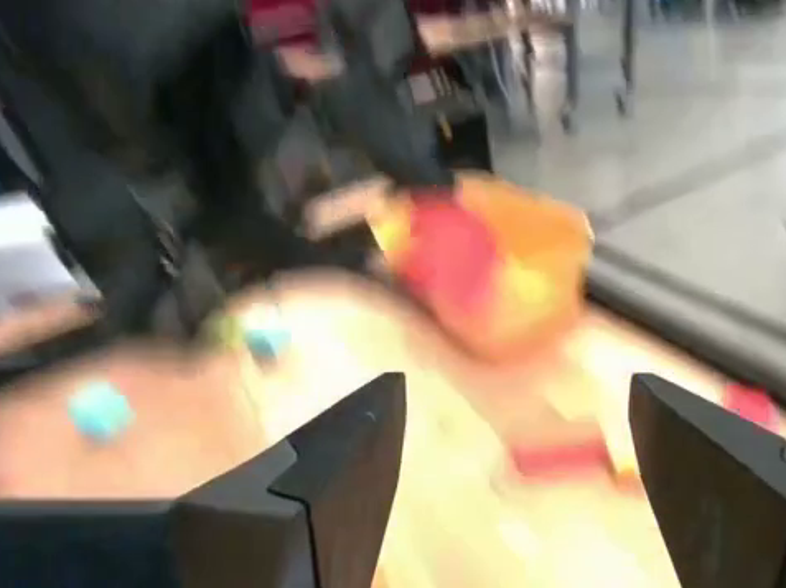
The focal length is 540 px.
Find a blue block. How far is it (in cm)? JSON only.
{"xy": [102, 412], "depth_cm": 43.4}
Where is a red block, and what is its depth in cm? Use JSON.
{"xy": [747, 401], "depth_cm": 36.3}
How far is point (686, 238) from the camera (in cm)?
224.4
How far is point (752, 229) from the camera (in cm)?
222.8
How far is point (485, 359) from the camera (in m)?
0.464
